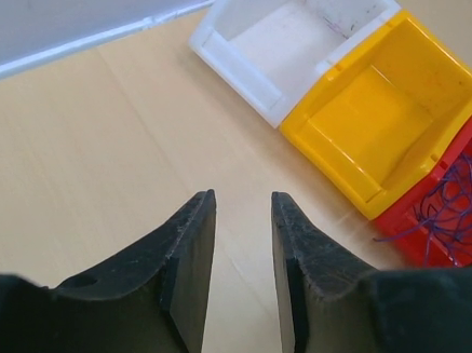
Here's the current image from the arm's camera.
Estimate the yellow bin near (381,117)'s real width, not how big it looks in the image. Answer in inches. Close to 4.6 inches.
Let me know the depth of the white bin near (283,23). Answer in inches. Roughly 18.5 inches.
